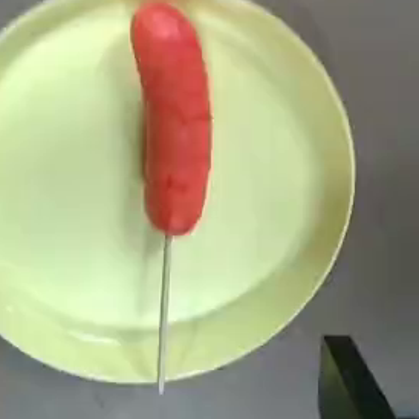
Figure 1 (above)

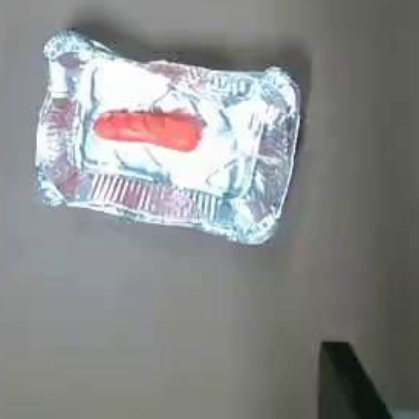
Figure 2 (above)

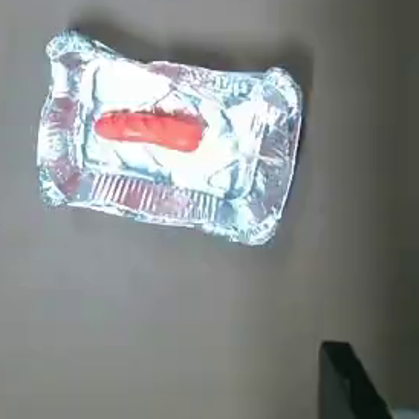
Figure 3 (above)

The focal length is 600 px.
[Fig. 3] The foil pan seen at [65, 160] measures 143 mm across.
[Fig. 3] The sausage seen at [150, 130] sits 528 mm from the camera.
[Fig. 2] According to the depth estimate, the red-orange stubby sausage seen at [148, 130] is 528 mm from the camera.
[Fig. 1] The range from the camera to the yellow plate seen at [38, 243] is 272 mm.
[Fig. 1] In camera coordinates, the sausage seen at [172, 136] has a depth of 239 mm.
